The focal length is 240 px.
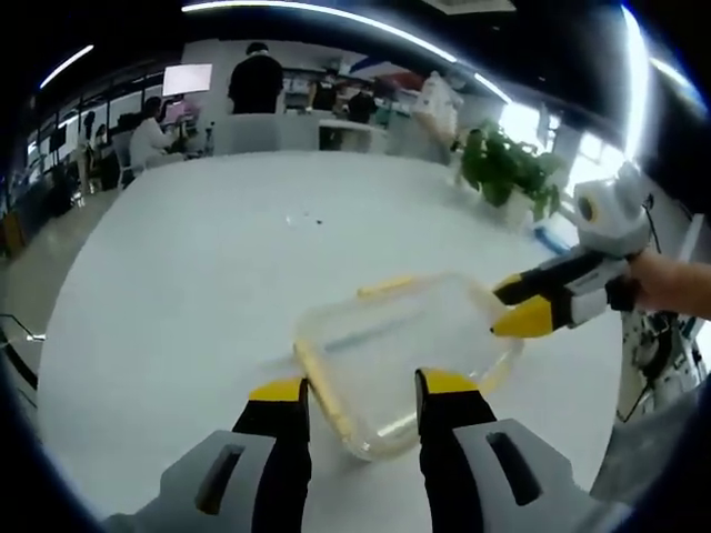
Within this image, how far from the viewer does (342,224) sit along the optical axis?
42.6cm

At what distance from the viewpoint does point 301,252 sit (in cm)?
33.8

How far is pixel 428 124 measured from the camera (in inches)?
46.64

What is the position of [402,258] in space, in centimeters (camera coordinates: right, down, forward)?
(6.4, -1.8, 37.3)

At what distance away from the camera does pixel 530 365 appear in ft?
0.751

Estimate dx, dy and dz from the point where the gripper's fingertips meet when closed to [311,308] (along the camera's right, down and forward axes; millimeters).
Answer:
(-54, -7, 134)

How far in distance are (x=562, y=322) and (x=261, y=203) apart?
51.6 cm

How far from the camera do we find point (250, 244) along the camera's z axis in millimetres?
333

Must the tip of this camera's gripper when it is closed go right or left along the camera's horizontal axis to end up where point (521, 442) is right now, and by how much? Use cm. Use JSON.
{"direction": "right", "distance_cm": 5.1}

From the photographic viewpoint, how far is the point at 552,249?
561 mm

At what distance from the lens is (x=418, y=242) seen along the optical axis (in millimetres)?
421

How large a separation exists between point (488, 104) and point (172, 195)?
198.20 inches

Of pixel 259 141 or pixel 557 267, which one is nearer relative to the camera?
pixel 557 267

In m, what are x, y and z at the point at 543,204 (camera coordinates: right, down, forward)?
(0.575, -0.204, 0.566)

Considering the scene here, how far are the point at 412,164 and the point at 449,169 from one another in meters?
0.307

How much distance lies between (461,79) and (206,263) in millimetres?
1601

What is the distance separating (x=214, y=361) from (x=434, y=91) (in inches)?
59.18

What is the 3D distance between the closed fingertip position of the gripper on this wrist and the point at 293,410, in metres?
0.056

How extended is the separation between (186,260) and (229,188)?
305 millimetres

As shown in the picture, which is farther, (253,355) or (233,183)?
(233,183)

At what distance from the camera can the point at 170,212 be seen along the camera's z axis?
0.376 meters

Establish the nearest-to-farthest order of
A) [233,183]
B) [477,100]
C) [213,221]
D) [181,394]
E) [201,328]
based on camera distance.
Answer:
[181,394], [201,328], [213,221], [233,183], [477,100]

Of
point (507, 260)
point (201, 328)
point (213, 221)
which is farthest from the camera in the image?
point (507, 260)

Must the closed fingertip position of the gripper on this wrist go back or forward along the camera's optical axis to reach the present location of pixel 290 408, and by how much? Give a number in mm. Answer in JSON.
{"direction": "back", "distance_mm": 50}

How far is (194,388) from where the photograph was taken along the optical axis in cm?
15.3

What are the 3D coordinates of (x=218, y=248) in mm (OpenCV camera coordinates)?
(-221, -32, 313)

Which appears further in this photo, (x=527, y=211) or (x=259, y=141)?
(x=259, y=141)
